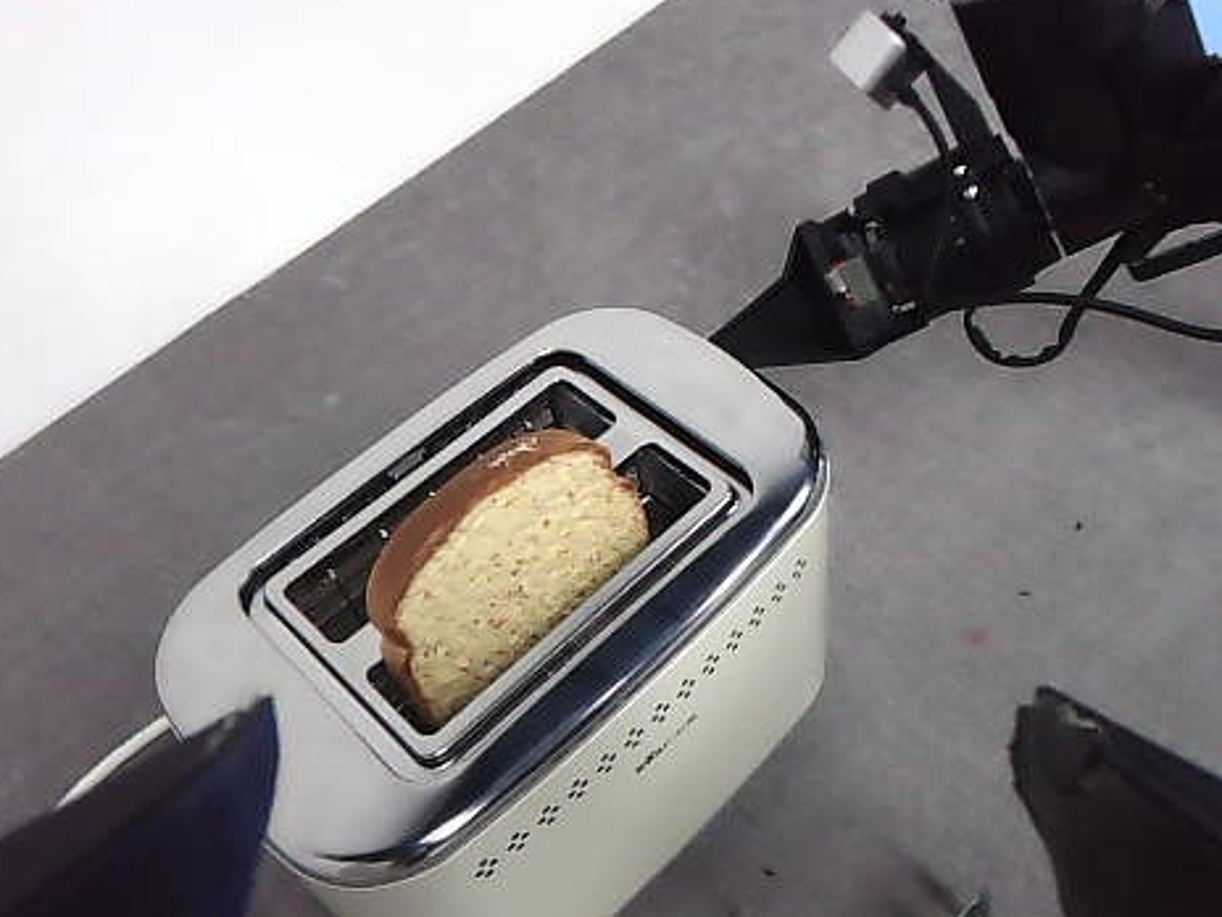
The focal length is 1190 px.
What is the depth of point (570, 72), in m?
0.94
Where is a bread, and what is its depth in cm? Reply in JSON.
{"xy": [538, 523], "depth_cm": 41.4}
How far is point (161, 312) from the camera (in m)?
0.78
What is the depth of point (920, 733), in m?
0.57
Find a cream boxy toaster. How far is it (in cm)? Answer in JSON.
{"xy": [472, 844], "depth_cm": 38.9}
